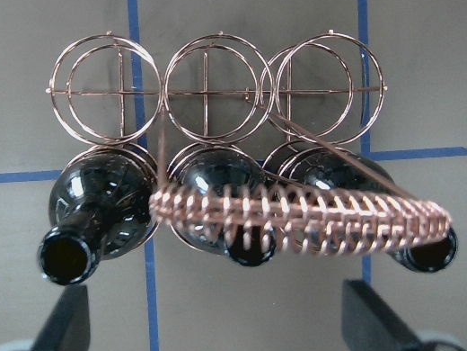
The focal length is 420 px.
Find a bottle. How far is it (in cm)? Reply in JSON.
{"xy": [99, 210], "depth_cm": 22.9}
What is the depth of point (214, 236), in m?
0.121
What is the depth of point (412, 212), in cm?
12.4
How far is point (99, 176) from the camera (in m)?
0.272
